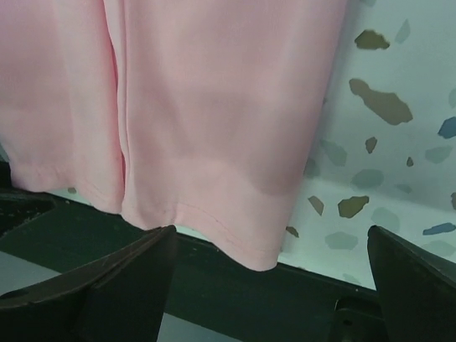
depth of the pink cloth at (164, 100)	17.9 cm
